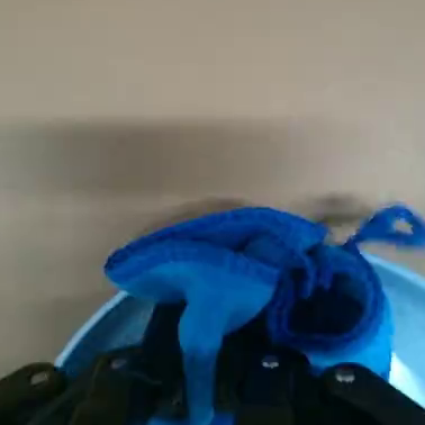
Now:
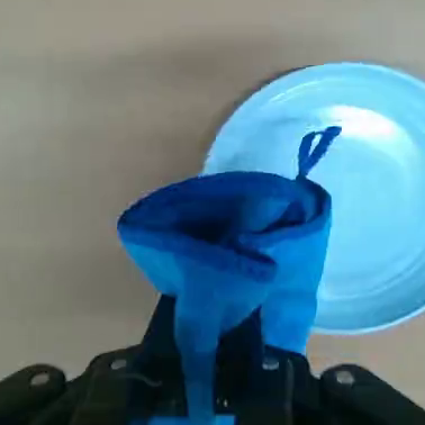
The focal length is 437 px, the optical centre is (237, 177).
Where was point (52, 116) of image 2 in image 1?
out of view
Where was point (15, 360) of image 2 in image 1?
out of view
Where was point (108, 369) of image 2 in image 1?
on the gripper
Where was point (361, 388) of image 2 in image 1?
on the gripper
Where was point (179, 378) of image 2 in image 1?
on the gripper
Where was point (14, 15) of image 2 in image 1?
out of view
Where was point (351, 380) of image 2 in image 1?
on the gripper
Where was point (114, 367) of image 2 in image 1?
on the gripper
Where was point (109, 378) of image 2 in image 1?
on the gripper
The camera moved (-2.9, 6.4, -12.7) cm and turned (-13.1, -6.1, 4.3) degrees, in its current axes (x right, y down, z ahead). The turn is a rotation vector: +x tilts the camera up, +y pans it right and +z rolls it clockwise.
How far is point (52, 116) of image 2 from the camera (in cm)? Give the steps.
Match in image 1: out of view, so can't triangulate
Depth by eye ≈ 33.5 cm
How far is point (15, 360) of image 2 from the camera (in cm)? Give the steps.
Match in image 1: out of view, so can't triangulate
Depth by eye ≈ 39.6 cm
